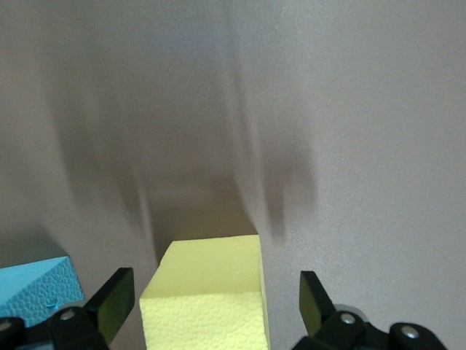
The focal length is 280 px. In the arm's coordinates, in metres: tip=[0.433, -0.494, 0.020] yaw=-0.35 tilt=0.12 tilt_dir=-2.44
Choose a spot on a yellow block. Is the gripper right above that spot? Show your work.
Yellow block: pixel (201, 302)
Spot straight below the gripper: (217, 285)
Gap right in the image: about -0.002 m
Gap up in the image: about 0.016 m (measured parallel to the ground, though from here the point appears below the landing spot)
Image right, in the arm's axes = (cos(yaw), sin(yaw)) = (cos(-0.35), sin(-0.35)) = (0.939, -0.343)
Image up, in the arm's axes = (-sin(yaw), cos(yaw)) = (0.343, 0.939)
Move = gap right * image right + gap up * image up = -0.002 * (0.939, -0.343) + 0.016 * (0.343, 0.939) = (0.004, 0.016) m
Target = tip + move = (0.433, -0.494) + (0.004, 0.016) = (0.437, -0.478) m
Length of the move = sqrt(0.004^2 + 0.016^2) = 0.016 m
Lined up (within 0.02 m)? 0.016 < 0.02, so yes
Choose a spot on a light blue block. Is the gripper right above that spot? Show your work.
Light blue block: pixel (34, 288)
Spot straight below the gripper: (217, 285)
Gap right in the image: about -0.110 m
Gap up in the image: about -0.003 m
Image right, in the arm's axes = (cos(yaw), sin(yaw)) = (cos(-0.35), sin(-0.35)) = (0.939, -0.343)
Image up, in the arm's axes = (-sin(yaw), cos(yaw)) = (0.343, 0.939)
Move = gap right * image right + gap up * image up = -0.110 * (0.939, -0.343) + (-0.003) * (0.343, 0.939) = (-0.104, 0.035) m
Target = tip + move = (0.433, -0.494) + (-0.104, 0.035) = (0.329, -0.459) m
Length of the move = sqrt((-0.104)^2 + 0.035^2) = 0.110 m
Lined up (within 0.02 m)? 0.110 >= 0.02, so no
